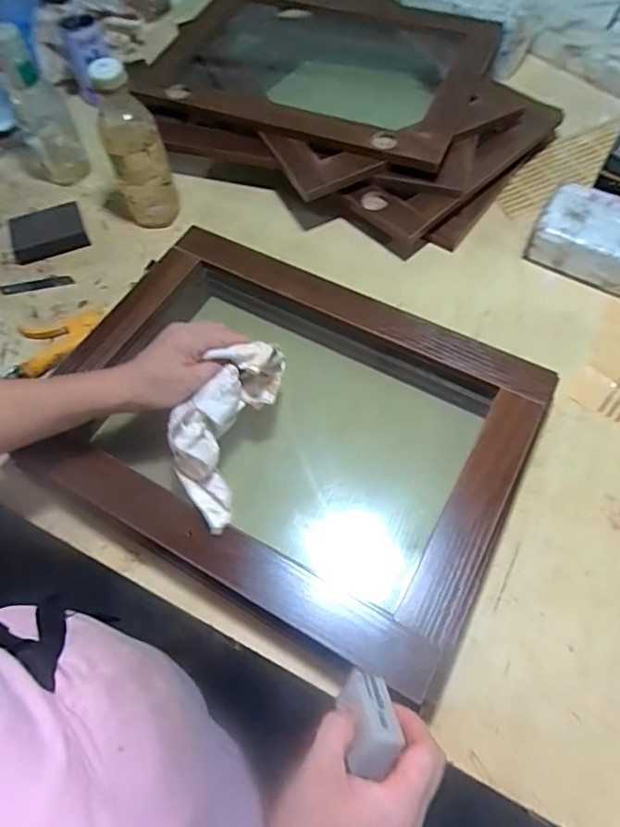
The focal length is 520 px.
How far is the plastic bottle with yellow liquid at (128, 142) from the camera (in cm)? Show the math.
Edge pixels: (104, 58), (160, 228)
Real span ≈ 23.9 cm
Span in pixels = √((160 − 104)² + (228 − 58)²) = 179 px
Depth = focal length × real span ÷ span in pixels = 520 × 23.9 ÷ 179 = 69.4 cm
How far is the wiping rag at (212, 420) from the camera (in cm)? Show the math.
Edge pixels: (277, 347), (210, 531)
Real span ≈ 19.3 cm
Span in pixels = √((277 − 210)² + (531 − 347)²) = 196 px
Depth = focal length × real span ÷ span in pixels = 520 × 19.3 ÷ 196 = 51.2 cm
